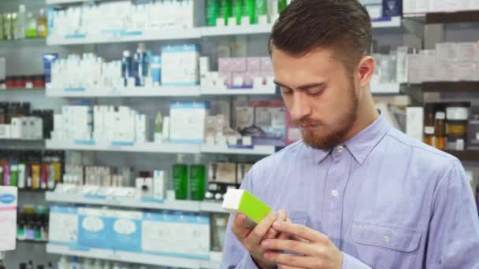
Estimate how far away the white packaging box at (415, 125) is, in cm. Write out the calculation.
Edge pixels: (420, 106), (419, 140)
Physical size ≈ 21.1 cm
Apparent size = sqrt((420 - 419)^2 + (140 - 106)^2) = 34 px
Focal length ≈ 530 px
Distance = focal length * physical size / apparent size = 530 * 21.1 / 34 = 328.9 cm
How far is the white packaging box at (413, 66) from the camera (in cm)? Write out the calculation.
Edge pixels: (414, 53), (414, 83)
Physical size ≈ 18.6 cm
Apparent size = 83 - 53 = 30 px
Distance = focal length * physical size / apparent size = 530 * 18.6 / 30 = 328.6 cm
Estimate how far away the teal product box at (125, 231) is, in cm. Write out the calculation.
Edge pixels: (124, 210), (124, 250)
Physical size ≈ 33.1 cm
Apparent size = 250 - 210 = 40 px
Distance = focal length * physical size / apparent size = 530 * 33.1 / 40 = 438.6 cm
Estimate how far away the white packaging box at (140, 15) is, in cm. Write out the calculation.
Edge pixels: (140, 3), (140, 29)
Physical size ≈ 21.0 cm
Apparent size = 29 - 3 = 26 px
Distance = focal length * physical size / apparent size = 530 * 21.0 / 26 = 428.1 cm
